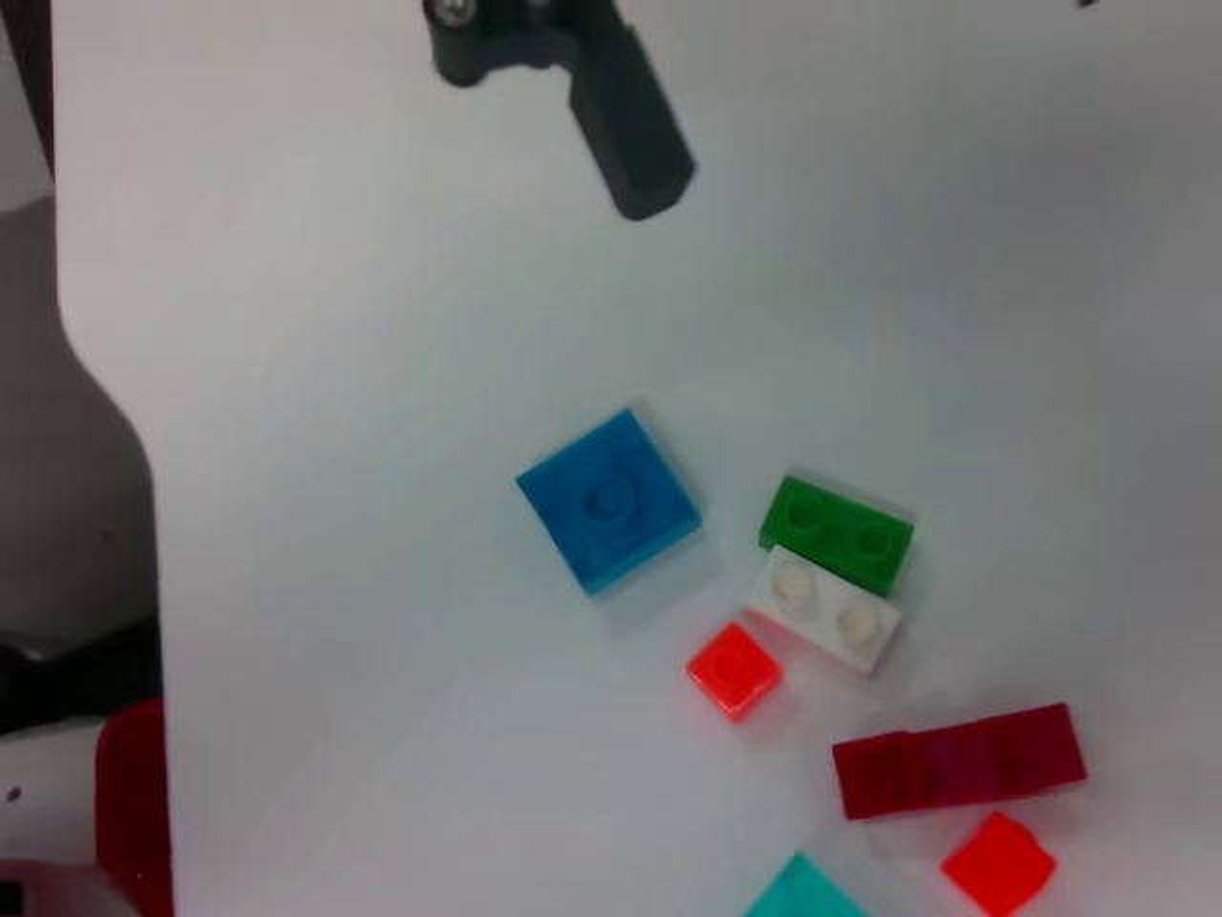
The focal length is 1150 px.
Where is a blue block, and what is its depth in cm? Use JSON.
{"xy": [613, 507], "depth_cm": 26.4}
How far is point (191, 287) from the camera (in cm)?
30.7
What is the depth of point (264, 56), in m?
0.33
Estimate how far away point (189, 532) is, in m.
0.28
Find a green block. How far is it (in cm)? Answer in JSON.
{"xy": [860, 543], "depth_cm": 25.4}
